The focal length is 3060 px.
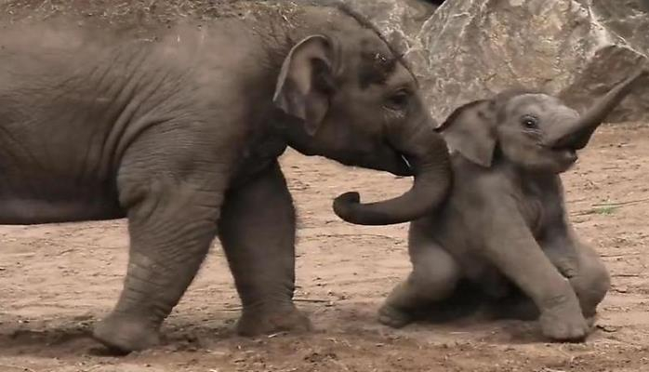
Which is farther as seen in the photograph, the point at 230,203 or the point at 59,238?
the point at 59,238

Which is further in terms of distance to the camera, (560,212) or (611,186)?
(611,186)

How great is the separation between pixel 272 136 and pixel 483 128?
0.91m

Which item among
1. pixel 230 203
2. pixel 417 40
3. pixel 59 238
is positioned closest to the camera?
pixel 230 203

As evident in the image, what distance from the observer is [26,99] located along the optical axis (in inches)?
445

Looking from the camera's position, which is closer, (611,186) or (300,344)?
(300,344)

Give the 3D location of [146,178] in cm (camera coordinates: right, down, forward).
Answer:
(-65, -3, 1115)

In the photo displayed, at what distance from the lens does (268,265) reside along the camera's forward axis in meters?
12.5

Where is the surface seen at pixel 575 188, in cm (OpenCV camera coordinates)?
(169, 2, 2069)

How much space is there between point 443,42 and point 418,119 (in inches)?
548

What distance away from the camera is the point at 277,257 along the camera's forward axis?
1255cm

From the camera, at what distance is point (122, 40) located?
11492mm

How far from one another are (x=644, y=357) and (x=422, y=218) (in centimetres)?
168

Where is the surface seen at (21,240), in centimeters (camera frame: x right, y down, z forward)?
(-184, 33, 1862)

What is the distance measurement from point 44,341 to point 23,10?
4.53ft

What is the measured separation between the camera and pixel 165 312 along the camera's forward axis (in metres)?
11.4

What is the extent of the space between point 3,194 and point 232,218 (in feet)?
3.91

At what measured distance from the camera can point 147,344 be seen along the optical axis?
37.2 ft

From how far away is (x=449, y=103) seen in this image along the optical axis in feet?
84.1

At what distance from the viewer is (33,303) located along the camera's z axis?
14.3m

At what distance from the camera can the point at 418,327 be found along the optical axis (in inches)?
487

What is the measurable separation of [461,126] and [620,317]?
1074 mm

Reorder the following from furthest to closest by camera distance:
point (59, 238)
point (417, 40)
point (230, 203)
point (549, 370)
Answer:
point (417, 40) > point (59, 238) > point (230, 203) > point (549, 370)
